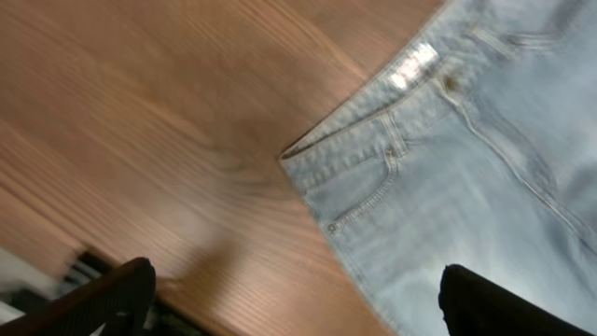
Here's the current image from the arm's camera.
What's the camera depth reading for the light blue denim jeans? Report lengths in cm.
~33.5 cm.
